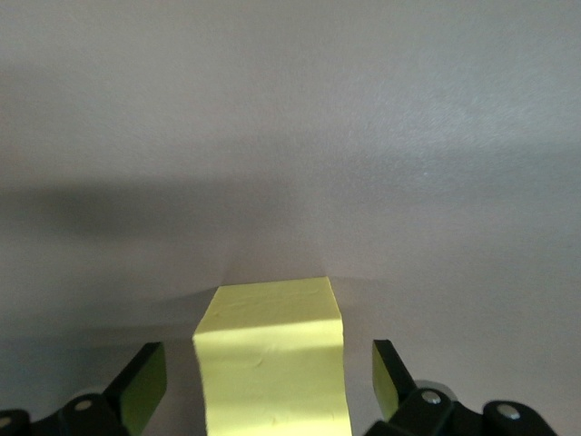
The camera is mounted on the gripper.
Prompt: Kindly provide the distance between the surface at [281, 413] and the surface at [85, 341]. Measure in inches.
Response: I'd say 5.2 in.

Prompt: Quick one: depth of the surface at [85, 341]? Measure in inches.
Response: About 8.0 in.

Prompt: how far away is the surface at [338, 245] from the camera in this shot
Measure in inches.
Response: Around 7.8 in.

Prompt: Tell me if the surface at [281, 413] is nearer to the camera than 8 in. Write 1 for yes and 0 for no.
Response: 1

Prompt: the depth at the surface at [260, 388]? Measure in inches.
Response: 5.5 in.

